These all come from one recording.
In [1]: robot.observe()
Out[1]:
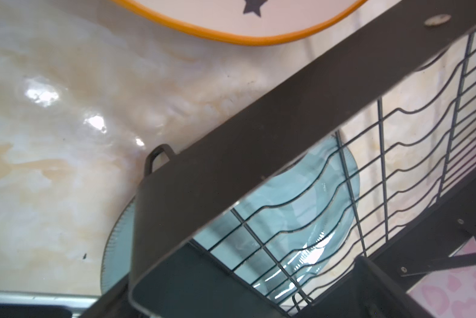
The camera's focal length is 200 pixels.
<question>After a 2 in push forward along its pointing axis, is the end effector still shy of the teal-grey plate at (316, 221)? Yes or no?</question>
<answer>yes</answer>
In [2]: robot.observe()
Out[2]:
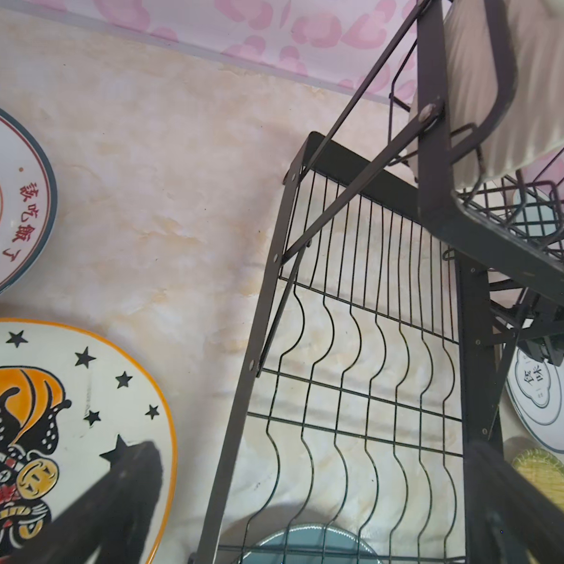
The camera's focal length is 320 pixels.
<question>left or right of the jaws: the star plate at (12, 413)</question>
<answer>left</answer>
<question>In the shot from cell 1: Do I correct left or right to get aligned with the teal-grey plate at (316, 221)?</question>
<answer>right</answer>
